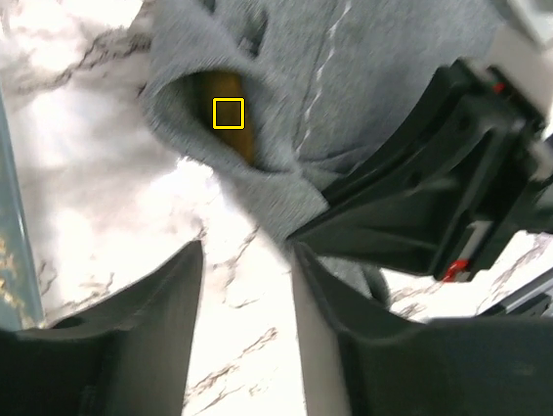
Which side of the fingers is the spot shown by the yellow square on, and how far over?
0.8 cm left

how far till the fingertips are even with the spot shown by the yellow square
~5.1 cm

